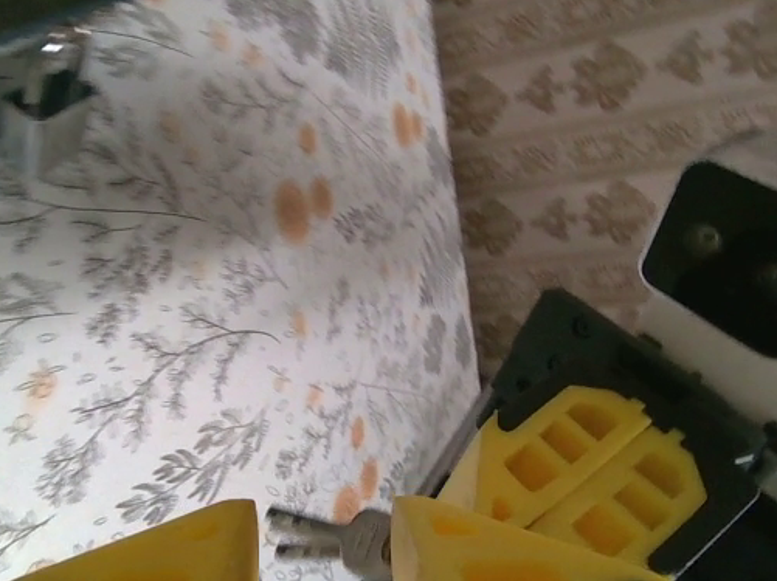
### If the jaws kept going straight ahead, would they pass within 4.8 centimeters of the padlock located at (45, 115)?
no

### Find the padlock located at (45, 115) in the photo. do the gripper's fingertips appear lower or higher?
In the photo, the gripper's fingertips appear lower than the padlock located at (45, 115).

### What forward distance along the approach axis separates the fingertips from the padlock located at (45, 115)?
Around 12.6 centimeters forward.

